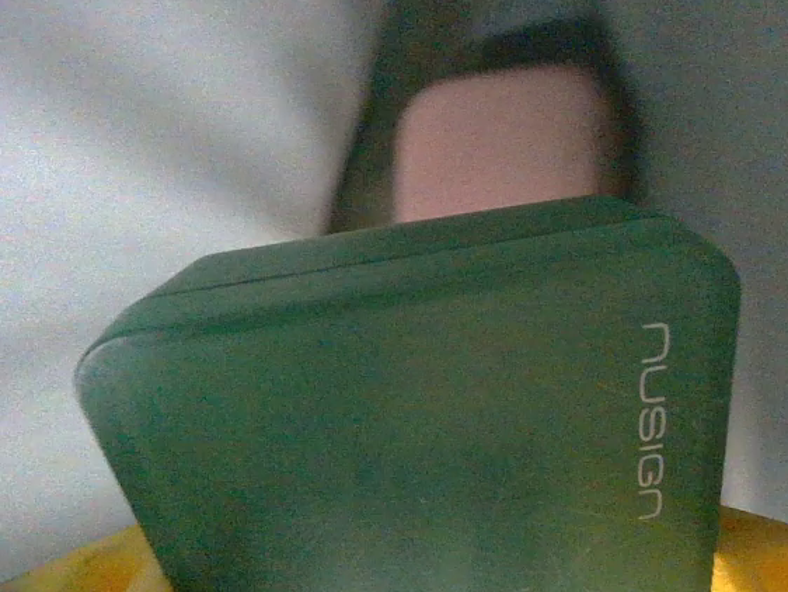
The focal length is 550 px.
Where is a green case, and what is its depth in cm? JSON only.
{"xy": [421, 449], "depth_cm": 6.1}
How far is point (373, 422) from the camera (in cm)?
6.0
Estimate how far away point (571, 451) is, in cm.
6.3
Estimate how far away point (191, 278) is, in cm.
6.7
